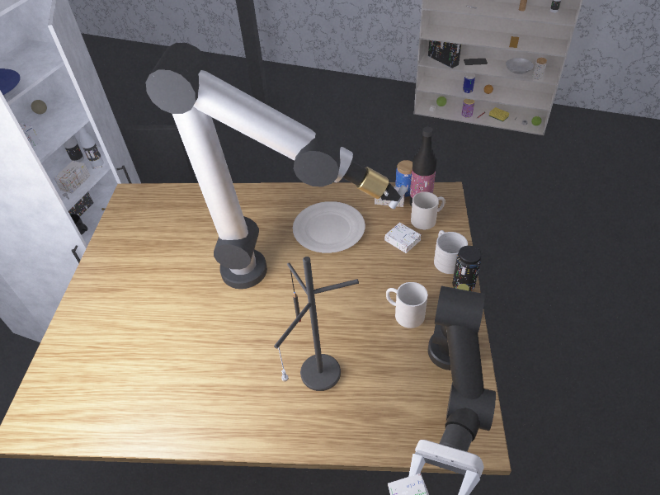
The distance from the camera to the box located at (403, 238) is 1.72m.
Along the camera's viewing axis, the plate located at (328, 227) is 1.80m out.
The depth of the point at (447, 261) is 1.60m.
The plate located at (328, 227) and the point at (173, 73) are 0.80m apart.
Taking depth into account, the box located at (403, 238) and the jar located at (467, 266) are 0.28m apart.
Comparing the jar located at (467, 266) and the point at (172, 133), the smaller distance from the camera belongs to the jar located at (467, 266).
